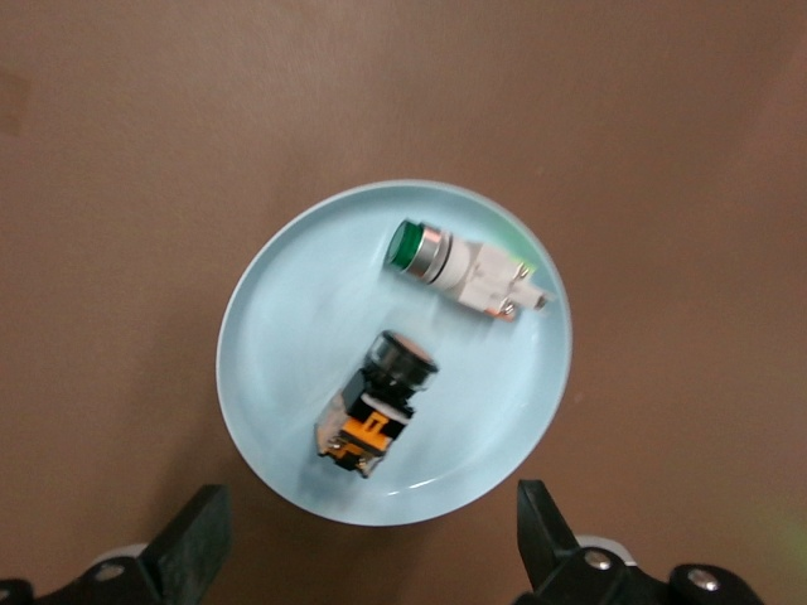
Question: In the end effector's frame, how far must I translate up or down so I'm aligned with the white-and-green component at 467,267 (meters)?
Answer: Up by 0.075 m

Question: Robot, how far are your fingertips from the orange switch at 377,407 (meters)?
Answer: Approx. 0.069 m

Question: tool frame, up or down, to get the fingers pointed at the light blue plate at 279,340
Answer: Up

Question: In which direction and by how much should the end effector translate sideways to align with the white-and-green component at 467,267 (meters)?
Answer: Right by 0.038 m

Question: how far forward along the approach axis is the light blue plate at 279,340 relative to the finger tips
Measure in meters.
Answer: Approx. 0.086 m

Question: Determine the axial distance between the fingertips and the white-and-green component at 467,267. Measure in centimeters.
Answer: Approx. 7.5 cm

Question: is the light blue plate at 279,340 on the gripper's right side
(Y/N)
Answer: N

